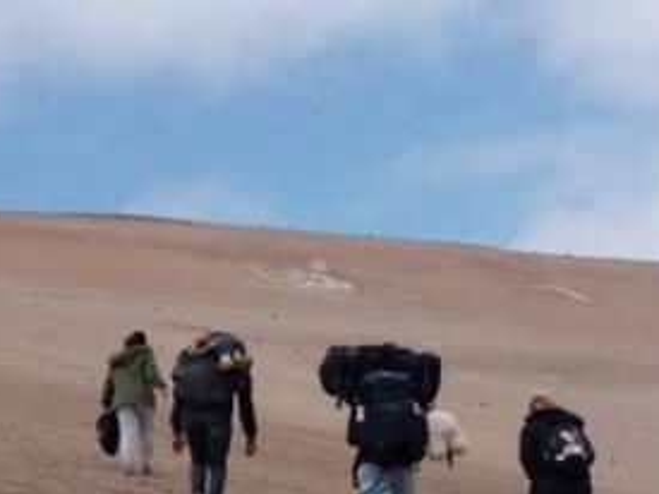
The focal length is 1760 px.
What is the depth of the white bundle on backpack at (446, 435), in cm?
1137.1
